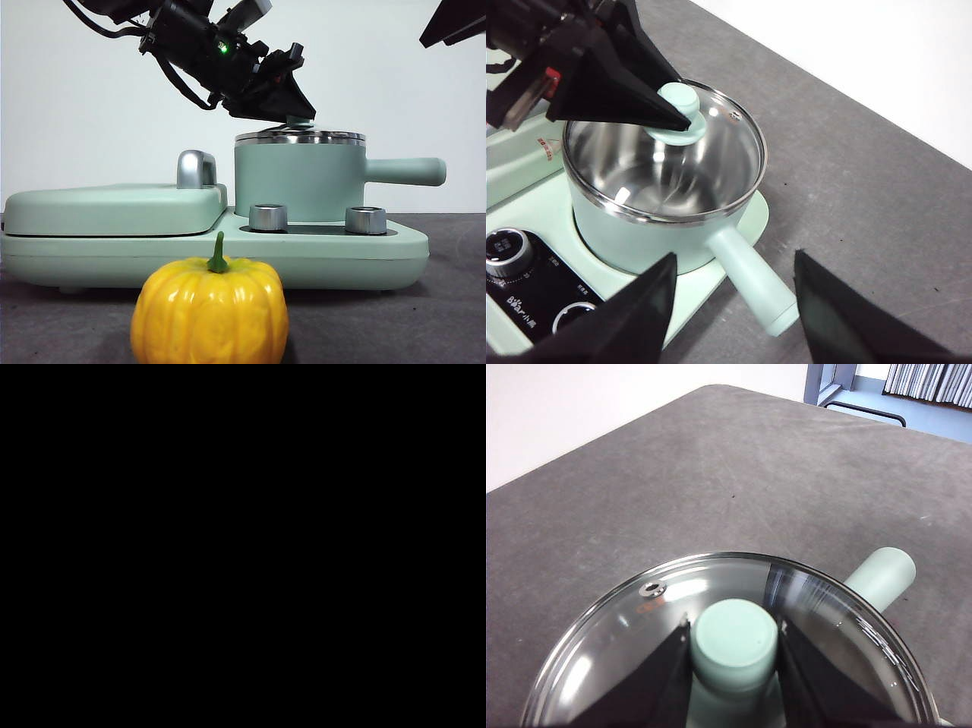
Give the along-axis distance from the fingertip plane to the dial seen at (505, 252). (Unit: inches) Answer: 4.4
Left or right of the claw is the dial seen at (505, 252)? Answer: left
